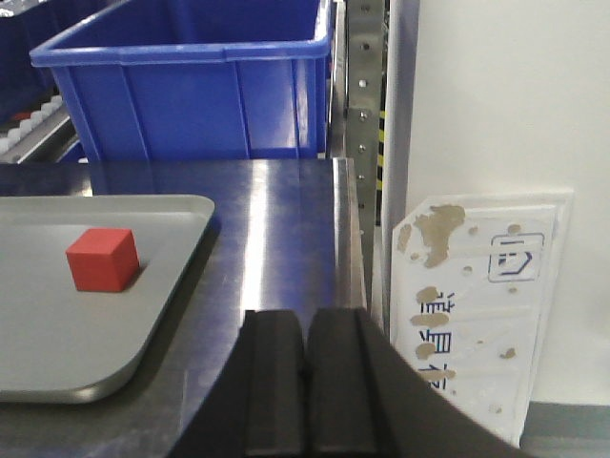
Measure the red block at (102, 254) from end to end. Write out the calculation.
True size ≈ 4.9 cm
Edges: (102, 227), (102, 291)
Size in pixels = 291 − 227 = 64 px
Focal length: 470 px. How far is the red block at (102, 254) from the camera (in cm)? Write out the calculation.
Depth = focal length × true size ÷ size in pixels = 470 × 4.9 ÷ 64 = 36.0 cm
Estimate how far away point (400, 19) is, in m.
0.775
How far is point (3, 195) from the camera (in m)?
0.554
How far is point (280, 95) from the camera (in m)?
0.559
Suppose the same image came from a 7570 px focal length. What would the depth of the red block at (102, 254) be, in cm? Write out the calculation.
Depth = focal length × true size ÷ size in pixels = 7570 × 4.9 ÷ 64 = 579.6 cm
